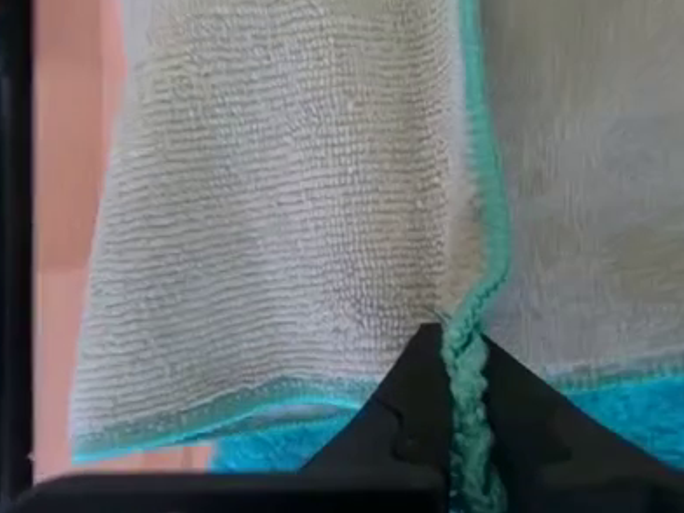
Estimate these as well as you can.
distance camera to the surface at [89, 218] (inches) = 8.9
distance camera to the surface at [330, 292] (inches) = 5.3
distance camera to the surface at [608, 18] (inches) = 4.6
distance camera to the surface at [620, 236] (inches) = 4.5
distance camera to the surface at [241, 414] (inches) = 5.4
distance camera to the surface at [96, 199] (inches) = 8.8
